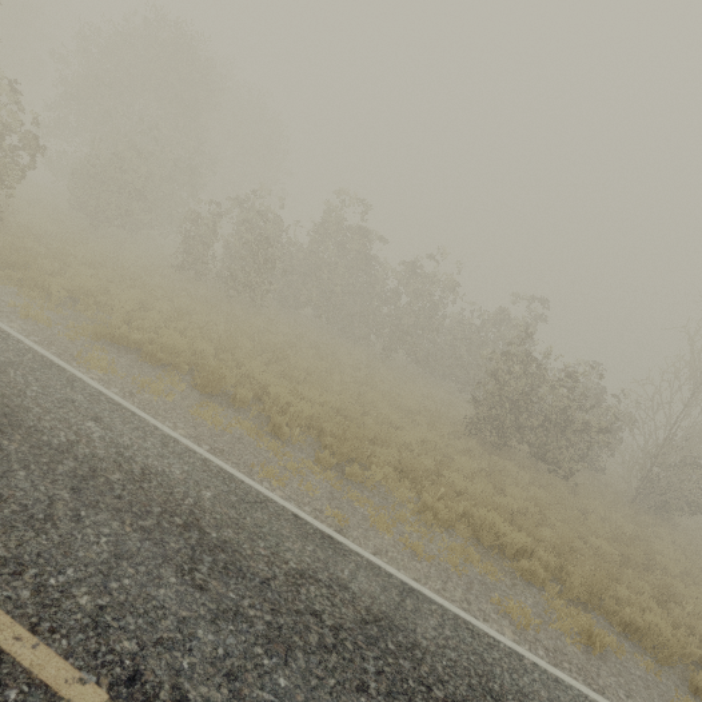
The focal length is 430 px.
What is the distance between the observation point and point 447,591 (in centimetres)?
673

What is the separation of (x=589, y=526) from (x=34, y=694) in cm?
1382

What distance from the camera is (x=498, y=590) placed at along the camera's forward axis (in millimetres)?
7545

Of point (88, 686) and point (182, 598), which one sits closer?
point (88, 686)

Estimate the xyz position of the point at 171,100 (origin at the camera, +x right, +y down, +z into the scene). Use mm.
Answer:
(-10273, -14360, 23665)

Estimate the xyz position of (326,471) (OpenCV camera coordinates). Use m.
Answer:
(-0.49, 2.37, 8.60)

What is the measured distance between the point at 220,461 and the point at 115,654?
3.52 m

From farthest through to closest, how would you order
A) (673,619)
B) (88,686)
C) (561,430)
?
(561,430)
(673,619)
(88,686)

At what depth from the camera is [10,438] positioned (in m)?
4.94

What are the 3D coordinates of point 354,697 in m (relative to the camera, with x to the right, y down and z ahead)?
(0.03, 3.12, 4.05)

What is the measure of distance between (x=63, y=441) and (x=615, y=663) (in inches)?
352

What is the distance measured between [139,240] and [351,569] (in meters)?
22.5

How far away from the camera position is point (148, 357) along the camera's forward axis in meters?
9.52

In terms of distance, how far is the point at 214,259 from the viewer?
20483mm

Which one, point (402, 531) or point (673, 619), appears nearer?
point (402, 531)

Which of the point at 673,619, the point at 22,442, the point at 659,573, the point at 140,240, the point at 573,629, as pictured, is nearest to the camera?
the point at 22,442

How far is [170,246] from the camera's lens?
26.5 m

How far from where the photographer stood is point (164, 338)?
9509 mm

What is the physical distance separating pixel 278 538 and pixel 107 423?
2.96m

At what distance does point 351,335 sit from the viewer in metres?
25.1

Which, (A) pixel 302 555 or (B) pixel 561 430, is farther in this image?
(B) pixel 561 430

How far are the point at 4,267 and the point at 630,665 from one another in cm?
1551
